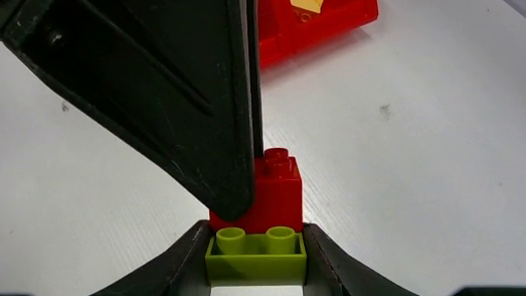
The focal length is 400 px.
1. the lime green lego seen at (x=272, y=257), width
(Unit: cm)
Just about 1.6 centimeters.
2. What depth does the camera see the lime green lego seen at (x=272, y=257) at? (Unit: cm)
It's roughly 12.1 centimeters from the lens.
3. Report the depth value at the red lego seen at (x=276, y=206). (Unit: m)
Looks like 0.133 meters.
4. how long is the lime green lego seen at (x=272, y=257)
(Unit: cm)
close to 3.0 centimeters
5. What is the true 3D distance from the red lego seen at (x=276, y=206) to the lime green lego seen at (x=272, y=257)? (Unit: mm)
Somewhere around 19 millimeters.
